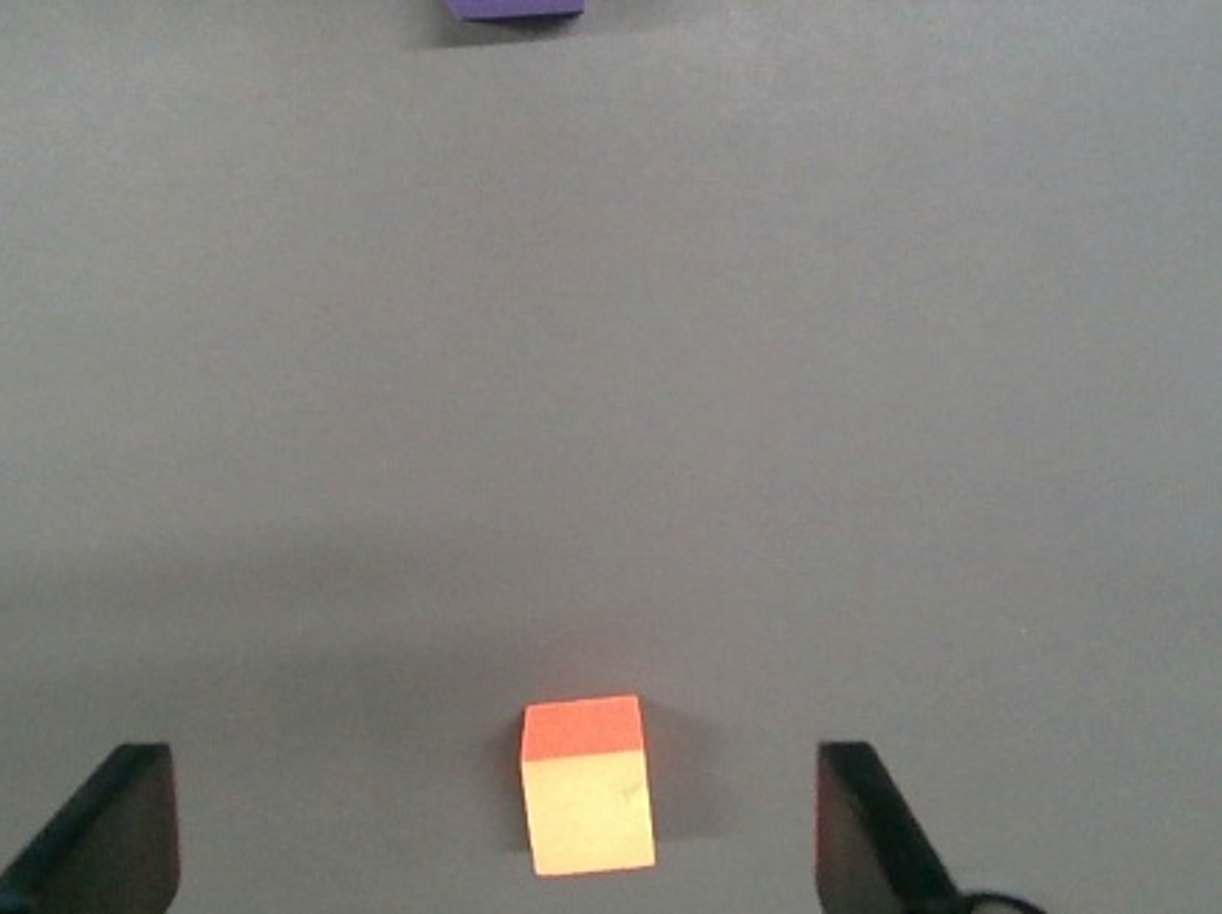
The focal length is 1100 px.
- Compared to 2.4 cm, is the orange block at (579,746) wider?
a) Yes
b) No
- a
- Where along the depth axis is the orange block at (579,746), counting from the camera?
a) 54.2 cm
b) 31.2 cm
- a
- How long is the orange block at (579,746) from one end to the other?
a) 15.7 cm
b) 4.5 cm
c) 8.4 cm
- c
